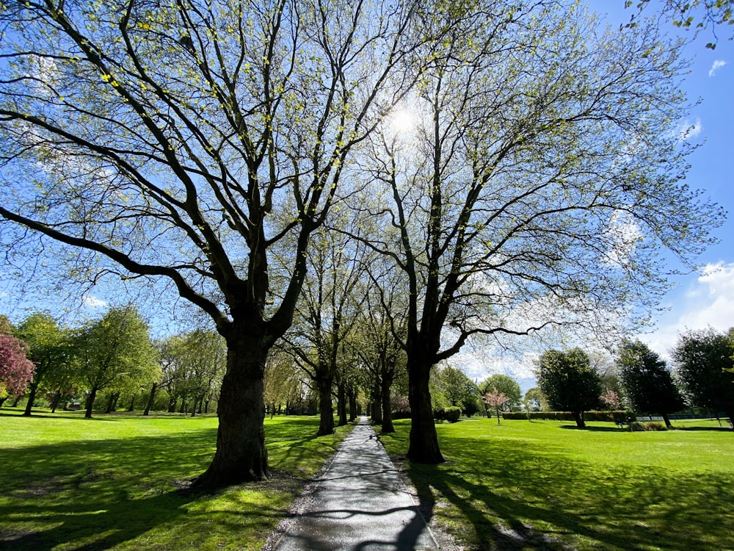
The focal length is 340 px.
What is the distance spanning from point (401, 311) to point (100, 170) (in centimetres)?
1611

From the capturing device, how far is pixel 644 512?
6.68 meters

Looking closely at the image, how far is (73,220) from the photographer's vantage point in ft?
28.3

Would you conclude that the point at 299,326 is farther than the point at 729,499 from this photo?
Yes

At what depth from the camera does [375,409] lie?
119 feet

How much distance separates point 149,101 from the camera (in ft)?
23.1

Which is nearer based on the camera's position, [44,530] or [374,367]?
[44,530]

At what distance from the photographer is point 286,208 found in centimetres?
1680

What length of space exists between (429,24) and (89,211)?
32.1 ft

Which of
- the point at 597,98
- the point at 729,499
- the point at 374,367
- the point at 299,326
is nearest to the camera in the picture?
the point at 729,499

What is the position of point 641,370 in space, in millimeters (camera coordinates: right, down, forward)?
(34030, 11767, 41938)

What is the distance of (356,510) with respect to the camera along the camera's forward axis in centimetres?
623

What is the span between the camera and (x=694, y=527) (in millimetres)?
5883

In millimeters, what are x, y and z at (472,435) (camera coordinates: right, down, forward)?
(8040, 12187, 25859)

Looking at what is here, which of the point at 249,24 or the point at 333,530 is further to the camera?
the point at 249,24

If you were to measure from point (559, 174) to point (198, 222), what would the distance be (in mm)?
9864

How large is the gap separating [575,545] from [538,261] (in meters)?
8.38

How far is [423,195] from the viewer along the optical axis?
13.9 meters

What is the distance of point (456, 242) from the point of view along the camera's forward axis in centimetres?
1179

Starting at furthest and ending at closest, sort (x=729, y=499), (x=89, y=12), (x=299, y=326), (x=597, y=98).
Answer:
(x=299, y=326) → (x=597, y=98) → (x=729, y=499) → (x=89, y=12)

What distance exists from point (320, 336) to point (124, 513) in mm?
14520

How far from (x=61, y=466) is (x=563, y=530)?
12.4 m

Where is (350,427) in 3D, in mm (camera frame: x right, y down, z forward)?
(-1487, 13647, 30500)
